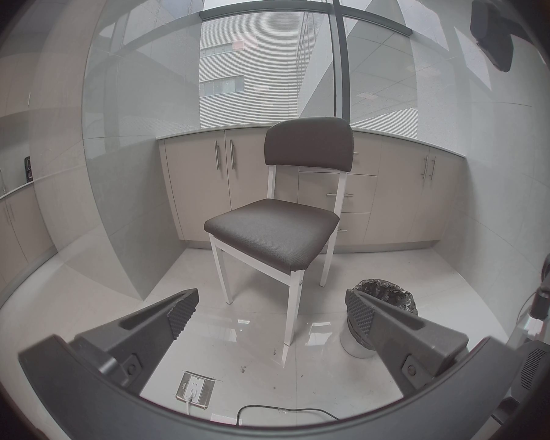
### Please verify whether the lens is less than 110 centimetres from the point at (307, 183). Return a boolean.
true

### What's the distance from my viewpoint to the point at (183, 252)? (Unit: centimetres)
104.4 centimetres

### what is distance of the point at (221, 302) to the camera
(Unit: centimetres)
70.7 centimetres

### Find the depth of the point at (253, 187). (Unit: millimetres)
831 millimetres

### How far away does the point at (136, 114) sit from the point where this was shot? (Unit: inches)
19.9 inches

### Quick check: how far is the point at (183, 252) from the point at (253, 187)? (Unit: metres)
0.726 metres

